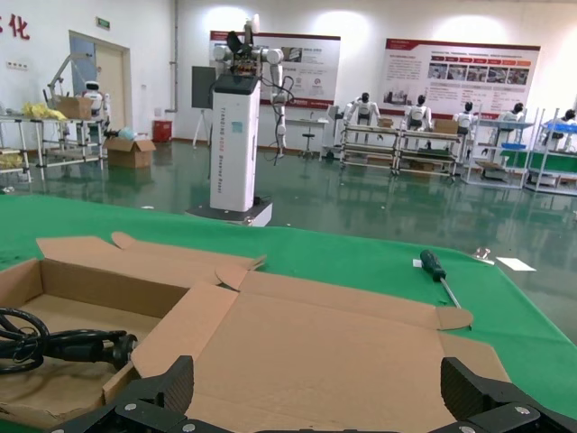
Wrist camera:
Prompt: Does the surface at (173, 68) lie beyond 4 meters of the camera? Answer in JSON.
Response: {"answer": true}

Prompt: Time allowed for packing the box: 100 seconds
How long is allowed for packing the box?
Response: 100 seconds

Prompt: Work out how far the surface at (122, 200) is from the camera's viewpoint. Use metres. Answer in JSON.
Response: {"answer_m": 3.72}

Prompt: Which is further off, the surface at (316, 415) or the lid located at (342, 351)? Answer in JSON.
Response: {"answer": "lid located at (342, 351)"}

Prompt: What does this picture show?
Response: It shows an open cardboard box and a screwdriver on a green-covered table in a robotics workspace, with robots and workbenches in the background.

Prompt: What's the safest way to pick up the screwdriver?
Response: Grip it by the handle.

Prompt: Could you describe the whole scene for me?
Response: In the foreground, an open cardboard box holding a black cable sits on a table with a green cover, near a screwdriver. Behind it is a large room with a shiny green floor, a tall white robot, and several more robots by workbenches and shelves. Posters hang on the white walls, and there is a doorway on the left.

